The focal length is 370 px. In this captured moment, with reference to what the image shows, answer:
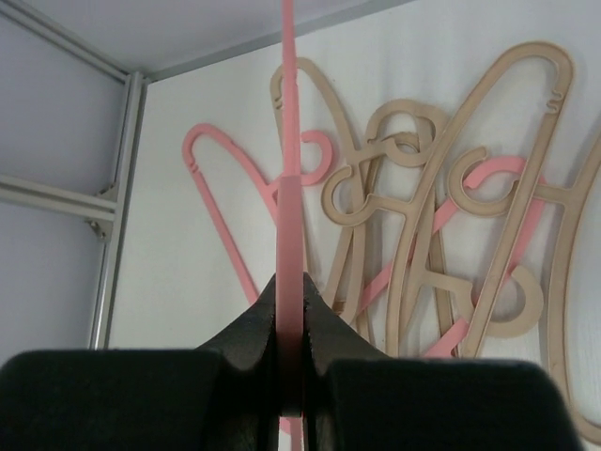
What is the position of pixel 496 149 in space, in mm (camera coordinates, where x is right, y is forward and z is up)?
(219, 409, 88)

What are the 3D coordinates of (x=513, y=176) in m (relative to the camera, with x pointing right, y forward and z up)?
(0.231, 0.396, 0.057)

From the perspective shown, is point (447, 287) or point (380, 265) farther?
point (380, 265)

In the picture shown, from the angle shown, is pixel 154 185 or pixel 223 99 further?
pixel 154 185

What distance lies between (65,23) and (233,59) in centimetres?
30.5

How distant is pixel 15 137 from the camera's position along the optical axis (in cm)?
61.3

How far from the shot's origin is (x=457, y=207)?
0.411 metres

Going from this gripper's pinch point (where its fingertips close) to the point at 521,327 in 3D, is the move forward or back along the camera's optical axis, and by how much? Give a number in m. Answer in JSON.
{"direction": "forward", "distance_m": 0.205}

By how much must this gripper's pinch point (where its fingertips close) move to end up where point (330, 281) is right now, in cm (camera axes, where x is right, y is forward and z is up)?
(4.1, 31.5, -4.6)

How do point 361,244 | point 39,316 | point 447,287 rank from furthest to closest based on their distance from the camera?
1. point 39,316
2. point 361,244
3. point 447,287

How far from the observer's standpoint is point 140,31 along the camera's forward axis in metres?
0.653

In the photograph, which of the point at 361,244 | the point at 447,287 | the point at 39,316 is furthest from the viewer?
the point at 39,316

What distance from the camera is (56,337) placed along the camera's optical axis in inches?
25.81

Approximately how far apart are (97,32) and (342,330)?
30.96 inches

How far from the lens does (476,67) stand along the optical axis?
43.7cm

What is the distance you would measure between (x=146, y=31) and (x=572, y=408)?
2.631 feet

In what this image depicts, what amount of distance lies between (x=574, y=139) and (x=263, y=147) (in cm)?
39.9

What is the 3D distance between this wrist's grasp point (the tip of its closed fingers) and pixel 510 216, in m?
0.312

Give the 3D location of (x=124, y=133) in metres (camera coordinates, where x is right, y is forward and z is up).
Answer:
(-0.357, 0.742, 0.192)

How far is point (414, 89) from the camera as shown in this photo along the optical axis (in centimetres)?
47.1

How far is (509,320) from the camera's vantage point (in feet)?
1.194

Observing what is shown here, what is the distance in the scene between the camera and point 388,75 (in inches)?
19.44

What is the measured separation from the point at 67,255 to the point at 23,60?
344 millimetres

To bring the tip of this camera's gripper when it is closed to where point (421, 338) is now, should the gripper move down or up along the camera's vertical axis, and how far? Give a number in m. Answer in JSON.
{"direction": "down", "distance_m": 0.104}

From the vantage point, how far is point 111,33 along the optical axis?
0.662m

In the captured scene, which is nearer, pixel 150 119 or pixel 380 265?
pixel 380 265

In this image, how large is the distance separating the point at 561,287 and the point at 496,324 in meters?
0.069
